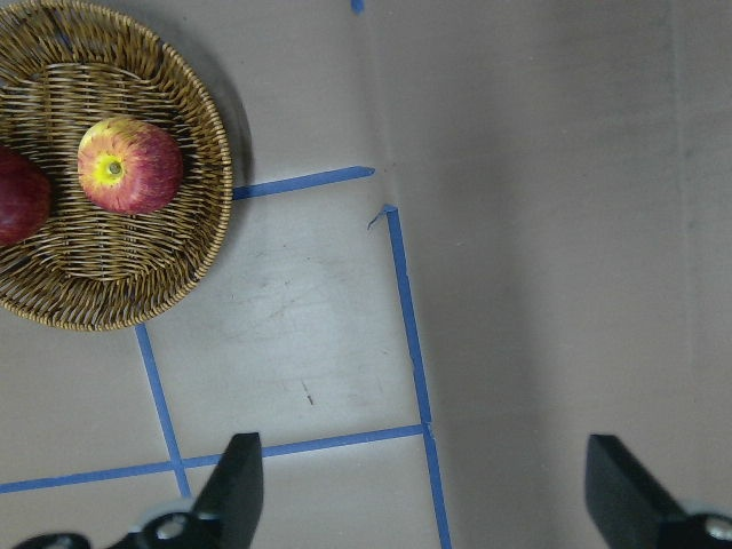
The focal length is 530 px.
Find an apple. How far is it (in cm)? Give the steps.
Location: (130, 159)
Edges: (130, 118), (130, 214)
Size in pixels = 214 - 118 = 96 px
True size ≈ 6.9 cm
Distance from the camera = focal length * true size / size in pixels = 530 * 6.9 / 96 = 38.1 cm
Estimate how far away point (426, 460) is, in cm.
49.6
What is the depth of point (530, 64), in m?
0.416
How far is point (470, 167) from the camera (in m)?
0.436
